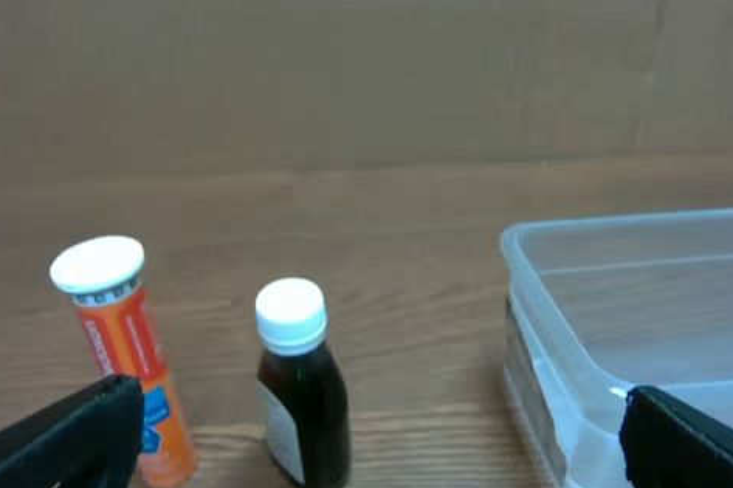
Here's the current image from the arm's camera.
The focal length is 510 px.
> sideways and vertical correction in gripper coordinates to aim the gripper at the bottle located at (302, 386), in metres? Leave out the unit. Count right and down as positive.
[-0.034, 0.087]
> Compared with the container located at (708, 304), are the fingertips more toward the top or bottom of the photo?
bottom
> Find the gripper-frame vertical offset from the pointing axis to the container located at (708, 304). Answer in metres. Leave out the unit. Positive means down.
0.123
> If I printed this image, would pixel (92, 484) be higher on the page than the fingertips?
no
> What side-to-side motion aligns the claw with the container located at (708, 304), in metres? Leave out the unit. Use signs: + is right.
0.221
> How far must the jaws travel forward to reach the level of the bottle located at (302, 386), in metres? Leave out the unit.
0.096
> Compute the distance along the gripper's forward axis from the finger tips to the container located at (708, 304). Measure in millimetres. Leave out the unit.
210
